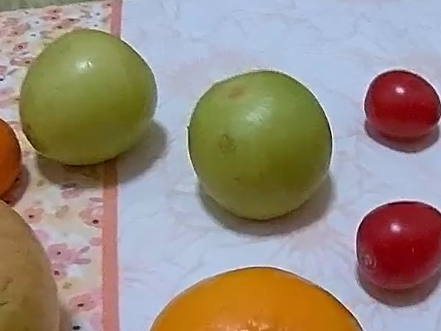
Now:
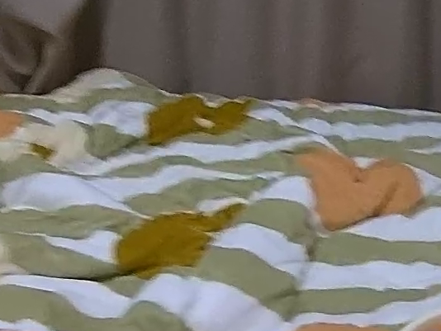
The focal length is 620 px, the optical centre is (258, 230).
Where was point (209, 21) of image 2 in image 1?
out of view
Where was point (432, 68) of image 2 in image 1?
out of view
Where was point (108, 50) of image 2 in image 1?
out of view
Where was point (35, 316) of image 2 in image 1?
hidden
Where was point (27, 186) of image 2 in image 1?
out of view
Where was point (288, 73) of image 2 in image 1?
out of view
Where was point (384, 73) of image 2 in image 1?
out of view
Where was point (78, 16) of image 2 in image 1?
out of view
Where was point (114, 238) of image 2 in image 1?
out of view
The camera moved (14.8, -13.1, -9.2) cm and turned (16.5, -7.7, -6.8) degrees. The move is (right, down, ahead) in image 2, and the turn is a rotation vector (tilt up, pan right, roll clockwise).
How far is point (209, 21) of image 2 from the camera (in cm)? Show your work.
In image 1: out of view, so can't triangulate
Depth by eye ≈ 145.0 cm
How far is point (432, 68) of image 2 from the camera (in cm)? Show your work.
In image 1: out of view, so can't triangulate
Depth by eye ≈ 153.2 cm
